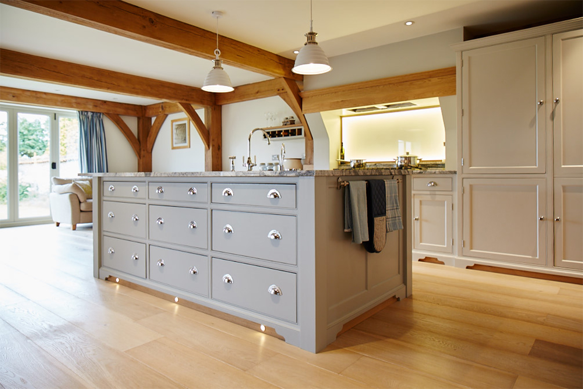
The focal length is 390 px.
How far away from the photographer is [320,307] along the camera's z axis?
194 centimetres

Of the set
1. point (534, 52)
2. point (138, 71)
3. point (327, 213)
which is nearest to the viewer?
point (327, 213)

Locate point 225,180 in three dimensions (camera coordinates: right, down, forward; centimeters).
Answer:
(-40, -9, 234)

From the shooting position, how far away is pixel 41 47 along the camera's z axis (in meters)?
4.74

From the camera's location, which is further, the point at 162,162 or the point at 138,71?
the point at 162,162

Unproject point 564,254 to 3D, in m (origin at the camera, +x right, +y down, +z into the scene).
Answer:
(2.25, 0.49, 3.19)

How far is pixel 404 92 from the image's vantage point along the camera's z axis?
454 centimetres

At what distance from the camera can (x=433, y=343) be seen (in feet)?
6.57

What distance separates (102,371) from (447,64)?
4167 mm

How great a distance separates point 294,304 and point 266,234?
0.40 m

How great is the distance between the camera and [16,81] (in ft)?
20.1

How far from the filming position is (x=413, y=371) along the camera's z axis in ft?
5.60

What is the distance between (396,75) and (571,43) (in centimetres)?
184

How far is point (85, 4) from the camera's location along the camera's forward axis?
3.21 m

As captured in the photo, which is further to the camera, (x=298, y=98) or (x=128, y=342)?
(x=298, y=98)

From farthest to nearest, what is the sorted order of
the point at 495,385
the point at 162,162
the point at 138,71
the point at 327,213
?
the point at 162,162 > the point at 138,71 > the point at 327,213 > the point at 495,385

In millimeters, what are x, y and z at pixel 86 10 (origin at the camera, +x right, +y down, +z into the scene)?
(-1706, -1528, 3223)

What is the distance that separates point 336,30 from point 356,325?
314 centimetres

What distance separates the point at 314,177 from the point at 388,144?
371 cm

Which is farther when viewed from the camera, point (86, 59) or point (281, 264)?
point (86, 59)

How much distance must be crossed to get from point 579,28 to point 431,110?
193 cm

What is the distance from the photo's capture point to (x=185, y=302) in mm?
2619

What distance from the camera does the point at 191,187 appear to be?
2.55 m
